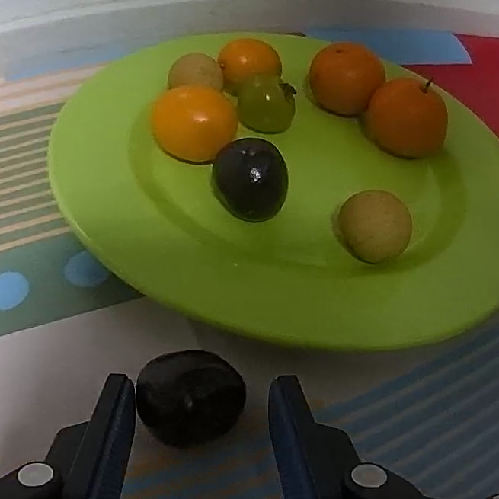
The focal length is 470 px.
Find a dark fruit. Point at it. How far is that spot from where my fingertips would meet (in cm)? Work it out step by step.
Where the fingertips would meet: pixel (201, 391), depth ≈ 13.1 cm
Dark fruit: pixel (249, 179), depth ≈ 16.1 cm
Ahead = object depth − fingertip depth = 16.1 − 13.1 = 3.0 cm
Right of the fingertips ≈ 1.7 cm
Down from the fingertips ≈ -6.6 cm
Distance = √(ahead² + right² + down²) = √(3.0² + 1.7² + (-6.6)²) = 7.4 cm
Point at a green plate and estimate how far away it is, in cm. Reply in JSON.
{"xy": [475, 286], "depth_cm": 14.5}
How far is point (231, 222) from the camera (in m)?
0.174
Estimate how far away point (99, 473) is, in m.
0.082
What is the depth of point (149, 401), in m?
0.114
